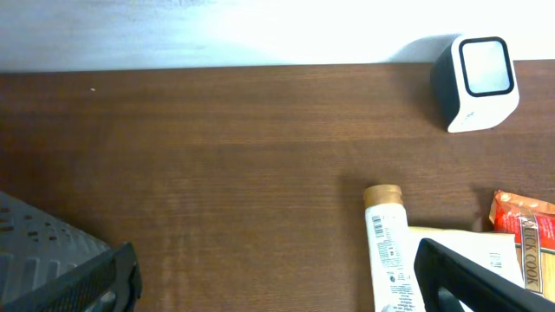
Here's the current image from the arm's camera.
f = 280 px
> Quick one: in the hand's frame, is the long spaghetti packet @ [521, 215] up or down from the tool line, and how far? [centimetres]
15.5 centimeters down.
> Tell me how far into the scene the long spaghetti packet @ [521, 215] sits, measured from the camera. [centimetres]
36.1 centimeters.
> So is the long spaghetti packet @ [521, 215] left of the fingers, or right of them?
Right.
